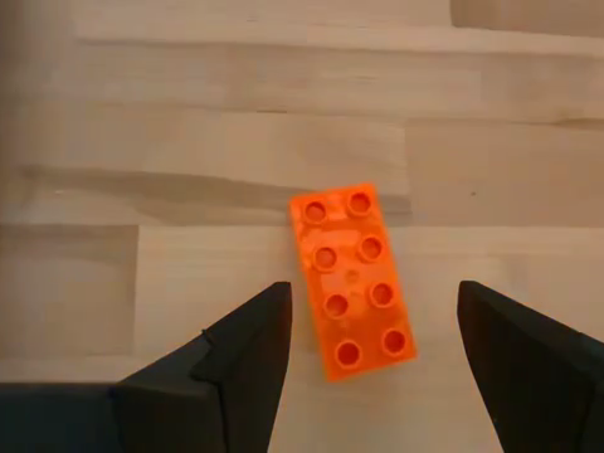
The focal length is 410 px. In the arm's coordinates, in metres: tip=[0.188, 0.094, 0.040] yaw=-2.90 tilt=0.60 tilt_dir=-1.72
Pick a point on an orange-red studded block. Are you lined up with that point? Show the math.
Orange-red studded block: at (352, 279)
Where the gripper would land if lowered straight down: (335, 304)
Gap right in the picture ≈ 0.006 m
Gap up in the picture ≈ 0.009 m
Picture right, in the arm's axes = (cos(yaw), sin(yaw)) = (cos(-2.90), sin(-2.90)) = (-0.971, -0.239)
Picture up, in the arm's axes = (-sin(yaw), cos(yaw)) = (0.239, -0.971)
Move = gap right × picture right + gap up × picture up = 0.006 × (-0.971, -0.239) + 0.009 × (0.239, -0.971) = (-0.004, -0.010) m
New position = tip + move = (0.188, 0.094) + (-0.004, -0.010) = (0.184, 0.084) m
Distance to move = √((-0.004)² + (-0.010)²) = 0.011 m
Lined up (within 0.02 m)? 0.011 < 0.02, so yes
